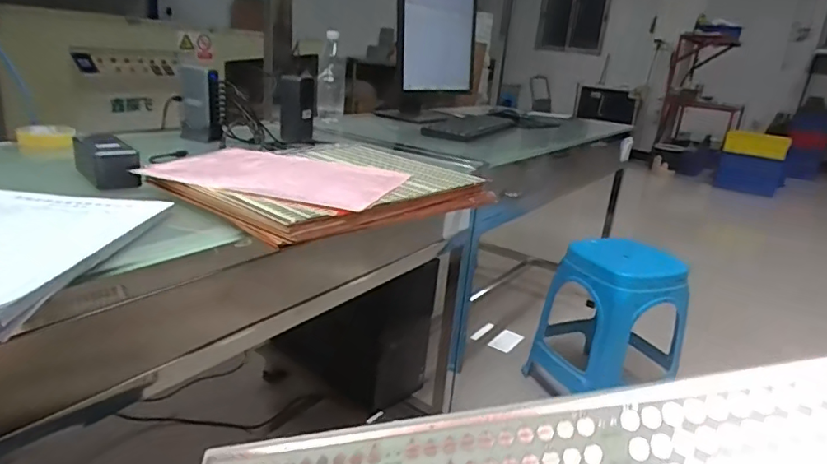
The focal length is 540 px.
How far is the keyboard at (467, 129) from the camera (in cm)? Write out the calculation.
Opposite edges: (421, 134), (515, 122)
Real span ≈ 25.1 cm
Span in the image = √((515 − 421)² + (134 − 122)²) = 95 px
Distance from the camera = focal length × real span / span in the image = 540 × 25.1 / 95 = 142.7 cm
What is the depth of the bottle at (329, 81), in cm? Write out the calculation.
Opposite edges: (331, 29), (330, 121)
Real span ≈ 23.4 cm
Span in the image = √((331 − 330)² + (121 − 29)²) = 92 px
Distance from the camera = focal length × real span / span in the image = 540 × 23.4 / 92 = 137.3 cm
